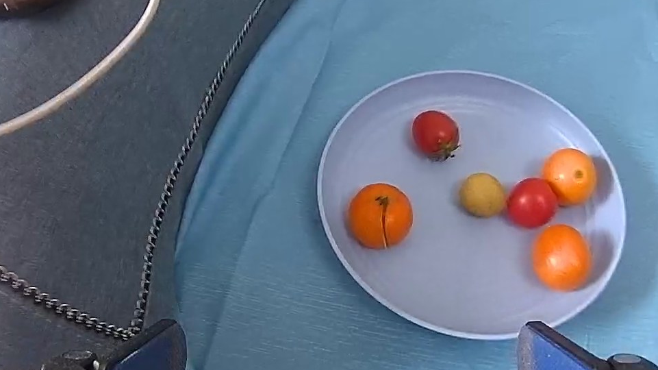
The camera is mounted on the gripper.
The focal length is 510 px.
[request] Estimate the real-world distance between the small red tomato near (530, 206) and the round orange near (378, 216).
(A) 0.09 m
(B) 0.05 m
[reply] (A) 0.09 m
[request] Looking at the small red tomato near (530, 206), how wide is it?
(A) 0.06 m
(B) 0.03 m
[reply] (B) 0.03 m
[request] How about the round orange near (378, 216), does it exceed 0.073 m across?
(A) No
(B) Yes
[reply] (A) No
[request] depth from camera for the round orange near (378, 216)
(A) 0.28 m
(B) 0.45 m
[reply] (A) 0.28 m
